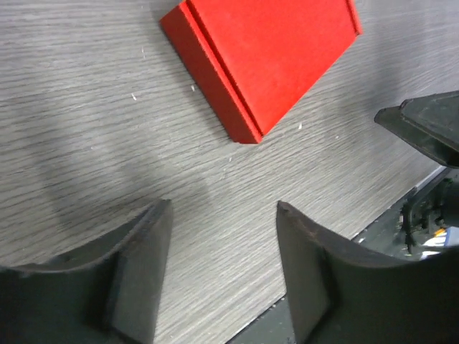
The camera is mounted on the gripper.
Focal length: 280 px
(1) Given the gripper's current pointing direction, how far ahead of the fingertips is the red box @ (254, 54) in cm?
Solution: Something like 6.5 cm.
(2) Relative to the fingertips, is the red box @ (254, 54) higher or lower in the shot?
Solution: In the shot, the red box @ (254, 54) appears higher than the fingertips.
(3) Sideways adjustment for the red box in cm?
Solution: Roughly 1.7 cm to the right for the red box.
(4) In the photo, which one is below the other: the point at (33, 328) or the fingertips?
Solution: The point at (33, 328) appears below the fingertips in the photo.
